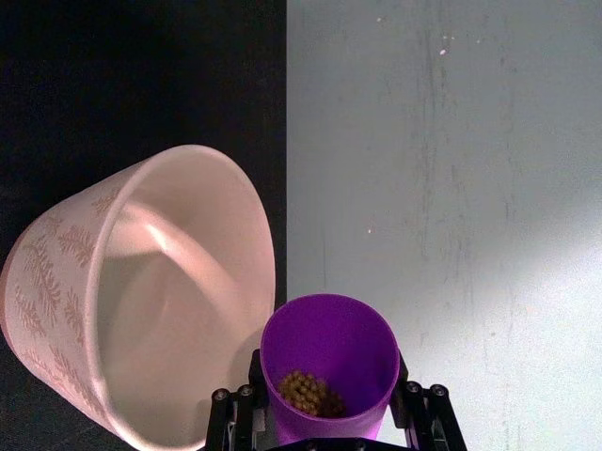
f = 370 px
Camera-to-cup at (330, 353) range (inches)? 6.6
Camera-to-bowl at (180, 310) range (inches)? 9.1
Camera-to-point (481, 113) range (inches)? 25.1
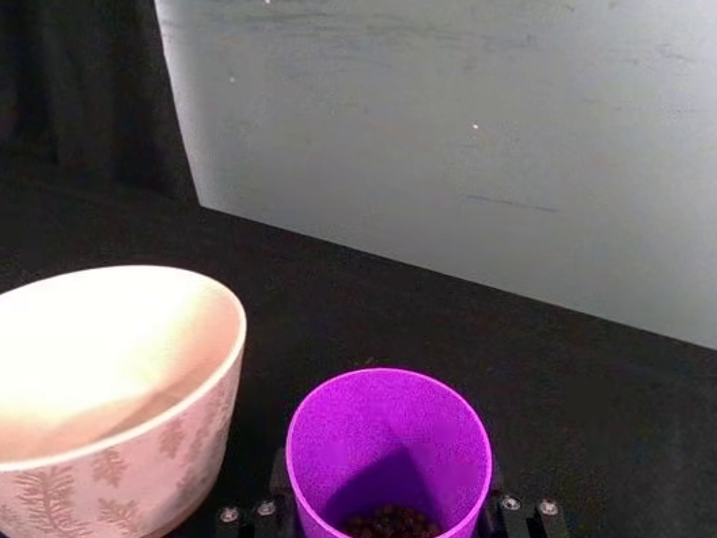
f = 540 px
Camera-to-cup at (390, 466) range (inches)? 6.6
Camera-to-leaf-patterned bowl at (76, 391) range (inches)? 10.5
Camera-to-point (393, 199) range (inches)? 30.2
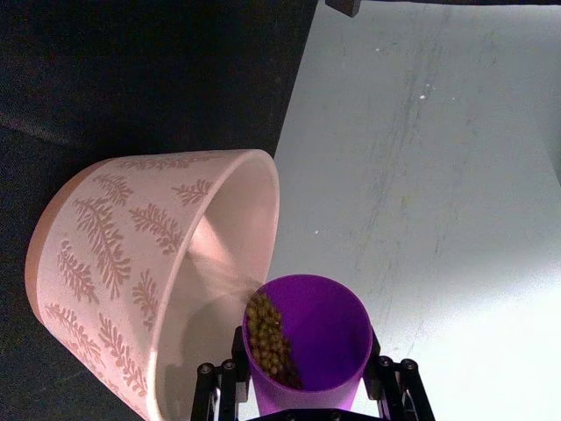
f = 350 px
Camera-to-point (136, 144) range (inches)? 7.6
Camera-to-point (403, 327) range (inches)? 26.1
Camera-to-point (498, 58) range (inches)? 26.7
